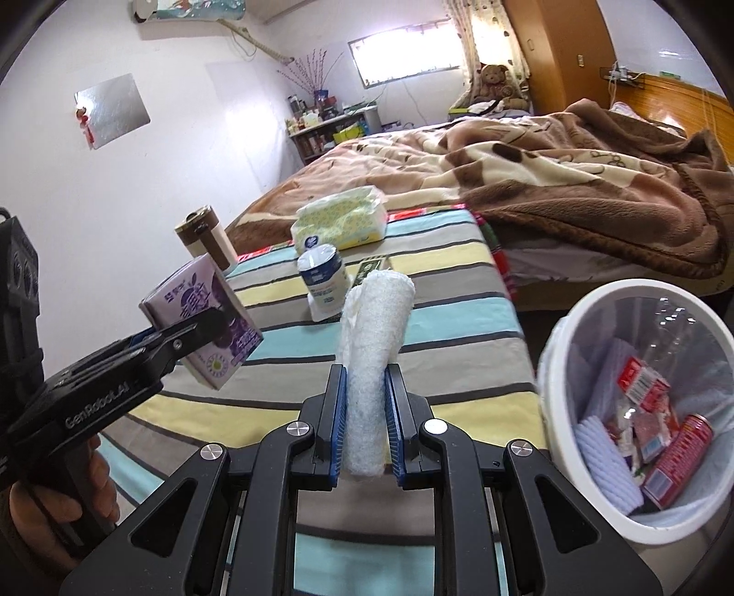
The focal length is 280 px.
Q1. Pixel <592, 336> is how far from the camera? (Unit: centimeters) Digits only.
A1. 20.8

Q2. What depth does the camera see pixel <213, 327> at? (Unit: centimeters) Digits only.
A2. 14.7

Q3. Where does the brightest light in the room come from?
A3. The window at the back

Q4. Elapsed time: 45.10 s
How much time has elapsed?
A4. 45.10 s

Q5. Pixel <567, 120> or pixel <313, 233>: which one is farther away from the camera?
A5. pixel <567, 120>

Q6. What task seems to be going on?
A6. Grippers are picking up items from a striped table, perhaps to tidy it.

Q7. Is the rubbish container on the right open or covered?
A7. Open, with no lid

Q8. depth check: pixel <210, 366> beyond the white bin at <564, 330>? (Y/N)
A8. N

